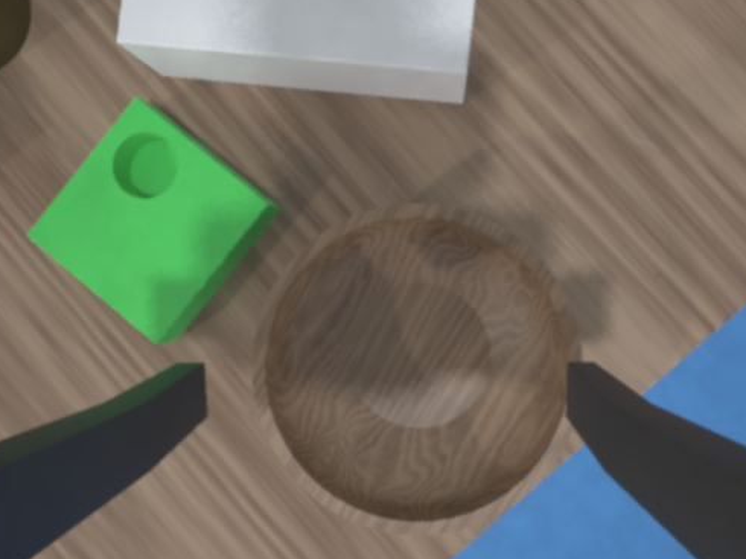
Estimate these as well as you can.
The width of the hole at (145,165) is 2.5 centimeters.
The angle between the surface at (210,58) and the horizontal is 90 degrees.
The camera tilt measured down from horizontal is 82 degrees.
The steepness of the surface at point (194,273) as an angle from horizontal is 0 degrees.
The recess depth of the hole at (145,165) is 1.0 centimeters.
